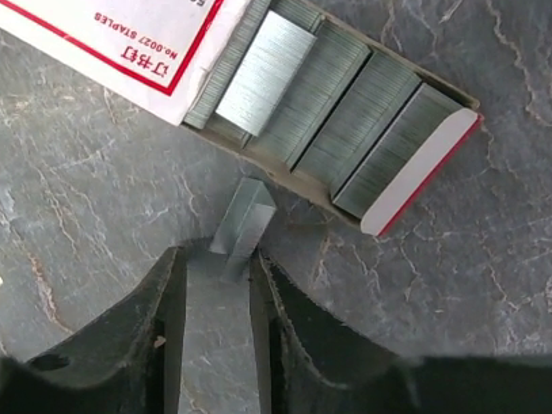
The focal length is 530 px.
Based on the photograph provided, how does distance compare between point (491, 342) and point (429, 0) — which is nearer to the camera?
point (429, 0)

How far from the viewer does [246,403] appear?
18.0cm

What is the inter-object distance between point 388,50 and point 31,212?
0.346ft

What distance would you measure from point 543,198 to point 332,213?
0.05 meters

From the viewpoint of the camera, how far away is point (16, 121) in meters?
0.13

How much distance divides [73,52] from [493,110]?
0.10 meters

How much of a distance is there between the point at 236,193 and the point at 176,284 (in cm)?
3.3

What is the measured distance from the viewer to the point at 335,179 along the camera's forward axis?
0.443 ft

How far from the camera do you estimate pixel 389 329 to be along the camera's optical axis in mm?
164

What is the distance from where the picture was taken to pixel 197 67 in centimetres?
11.6

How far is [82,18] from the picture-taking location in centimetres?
10.6

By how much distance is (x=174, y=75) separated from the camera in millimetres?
116

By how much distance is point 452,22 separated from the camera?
12.3cm

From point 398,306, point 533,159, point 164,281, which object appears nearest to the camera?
point 164,281

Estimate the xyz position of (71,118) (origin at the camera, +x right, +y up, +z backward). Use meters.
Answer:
(-0.053, 0.023, -0.133)

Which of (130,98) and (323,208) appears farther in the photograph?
(323,208)

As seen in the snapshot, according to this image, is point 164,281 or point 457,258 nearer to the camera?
point 164,281

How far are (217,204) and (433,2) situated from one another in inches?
2.84

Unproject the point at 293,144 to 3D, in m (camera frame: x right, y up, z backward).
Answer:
(0.004, 0.015, -0.131)

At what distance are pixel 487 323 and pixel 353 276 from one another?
0.04 metres

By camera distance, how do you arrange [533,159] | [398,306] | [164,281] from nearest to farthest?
[164,281] → [533,159] → [398,306]

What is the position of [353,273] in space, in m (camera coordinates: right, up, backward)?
(0.022, -0.019, -0.155)

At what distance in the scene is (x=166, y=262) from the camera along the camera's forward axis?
5.13 inches
